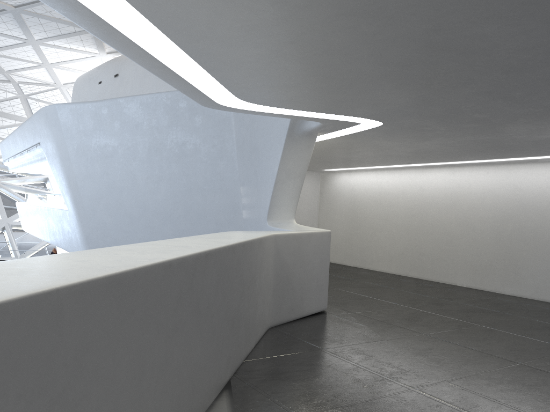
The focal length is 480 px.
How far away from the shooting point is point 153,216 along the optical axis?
15836 mm

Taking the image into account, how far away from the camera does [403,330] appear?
28.9 ft

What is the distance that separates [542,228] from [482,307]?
3.30 meters

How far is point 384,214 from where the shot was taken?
699 inches

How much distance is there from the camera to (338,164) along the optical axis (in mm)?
17471

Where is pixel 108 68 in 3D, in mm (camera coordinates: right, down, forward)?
(-10917, -9048, 31281)

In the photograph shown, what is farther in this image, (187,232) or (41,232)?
(41,232)

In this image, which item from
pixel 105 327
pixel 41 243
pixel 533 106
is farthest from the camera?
pixel 41 243

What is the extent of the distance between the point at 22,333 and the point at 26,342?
5 cm

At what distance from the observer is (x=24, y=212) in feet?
97.3

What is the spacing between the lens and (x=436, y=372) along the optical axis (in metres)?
6.49

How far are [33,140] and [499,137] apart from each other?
2045cm

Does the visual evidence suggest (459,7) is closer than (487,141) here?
Yes

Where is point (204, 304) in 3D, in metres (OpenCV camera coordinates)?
(-0.69, 0.96, 4.66)

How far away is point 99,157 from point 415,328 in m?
12.9

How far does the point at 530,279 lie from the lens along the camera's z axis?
13.3 metres

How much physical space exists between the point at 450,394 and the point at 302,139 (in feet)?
21.1

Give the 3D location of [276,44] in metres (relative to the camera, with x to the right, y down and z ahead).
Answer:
(0.01, -1.64, 4.83)

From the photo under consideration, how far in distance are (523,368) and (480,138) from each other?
16.9ft

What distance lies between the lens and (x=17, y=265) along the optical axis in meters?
2.95

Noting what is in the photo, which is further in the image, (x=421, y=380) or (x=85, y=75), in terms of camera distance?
(x=85, y=75)

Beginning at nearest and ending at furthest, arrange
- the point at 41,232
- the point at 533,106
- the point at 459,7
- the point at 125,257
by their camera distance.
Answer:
the point at 125,257
the point at 459,7
the point at 533,106
the point at 41,232

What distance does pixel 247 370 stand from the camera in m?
6.18
